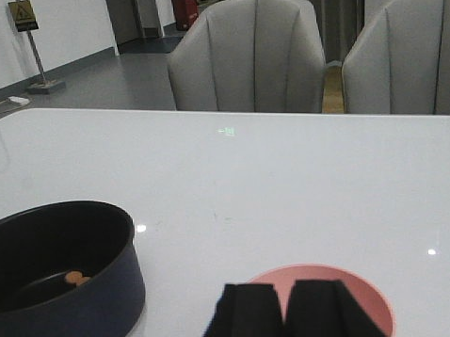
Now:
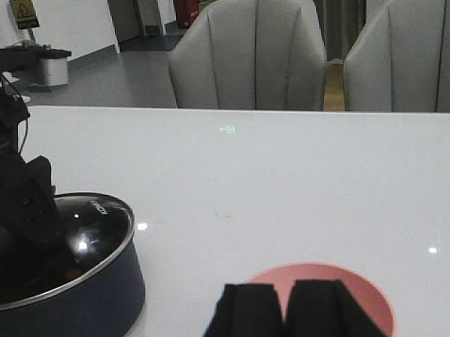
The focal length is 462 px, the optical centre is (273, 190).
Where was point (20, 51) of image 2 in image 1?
moved
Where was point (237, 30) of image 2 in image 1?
[236, 32]
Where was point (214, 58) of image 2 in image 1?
[213, 61]
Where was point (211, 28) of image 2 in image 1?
[210, 30]
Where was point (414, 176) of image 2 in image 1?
[413, 178]
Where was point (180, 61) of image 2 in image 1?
[179, 63]
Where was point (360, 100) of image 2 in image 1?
[358, 102]
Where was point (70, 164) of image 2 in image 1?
[69, 166]
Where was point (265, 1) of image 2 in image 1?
[264, 3]
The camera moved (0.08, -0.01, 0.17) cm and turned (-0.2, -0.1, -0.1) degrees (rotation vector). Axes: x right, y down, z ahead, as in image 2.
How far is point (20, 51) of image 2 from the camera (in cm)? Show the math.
In image 1: it moved, so can't triangulate
Estimated depth ≈ 34.6 cm
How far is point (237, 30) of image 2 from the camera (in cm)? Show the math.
In image 1: (236, 32)
Lens distortion: small
Corrected for the turn = (236, 32) rotated by (0.2, 0.1, 0.1) degrees = (237, 30)
Parallax in x = 237 − 237 = 0 px, too small to triangulate
Estimated depth ≈ 138.1 cm
